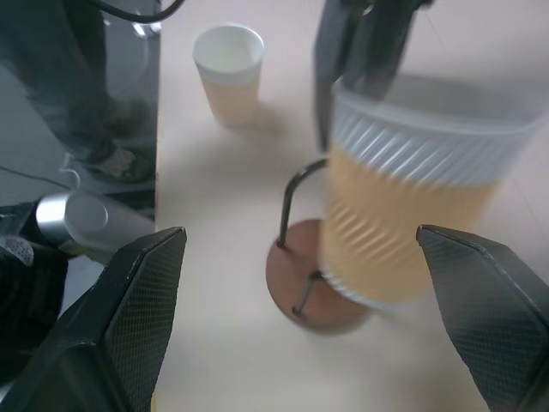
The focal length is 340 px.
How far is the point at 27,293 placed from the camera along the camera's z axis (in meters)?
0.348

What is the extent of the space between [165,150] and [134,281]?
320 millimetres

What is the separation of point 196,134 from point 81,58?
0.593 meters

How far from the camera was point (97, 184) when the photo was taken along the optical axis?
1.075 metres

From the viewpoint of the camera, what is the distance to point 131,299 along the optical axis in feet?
0.211

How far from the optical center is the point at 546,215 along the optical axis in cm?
35.2

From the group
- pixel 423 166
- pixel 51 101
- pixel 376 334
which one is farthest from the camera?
pixel 51 101

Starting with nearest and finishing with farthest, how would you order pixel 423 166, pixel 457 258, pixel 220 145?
pixel 457 258 → pixel 423 166 → pixel 220 145

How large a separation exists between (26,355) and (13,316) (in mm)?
45

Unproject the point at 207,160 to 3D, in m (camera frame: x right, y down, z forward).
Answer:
(-0.068, -0.049, 0.364)

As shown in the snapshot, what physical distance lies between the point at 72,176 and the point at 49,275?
82.0cm

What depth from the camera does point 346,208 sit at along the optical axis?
150mm

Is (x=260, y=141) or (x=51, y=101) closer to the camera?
(x=260, y=141)

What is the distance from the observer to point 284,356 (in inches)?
11.08

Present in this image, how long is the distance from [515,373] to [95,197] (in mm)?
483

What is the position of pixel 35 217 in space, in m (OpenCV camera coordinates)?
(-0.290, 0.014, 0.413)

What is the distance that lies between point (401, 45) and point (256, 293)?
238 millimetres

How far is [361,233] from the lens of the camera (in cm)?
15.2

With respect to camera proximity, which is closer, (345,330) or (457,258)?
(457,258)

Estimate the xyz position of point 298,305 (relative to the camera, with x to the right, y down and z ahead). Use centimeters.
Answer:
(2.5, 8.7, 29.5)

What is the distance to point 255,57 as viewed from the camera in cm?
35.1

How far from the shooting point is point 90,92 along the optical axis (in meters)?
0.844

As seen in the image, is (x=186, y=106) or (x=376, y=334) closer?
(x=376, y=334)
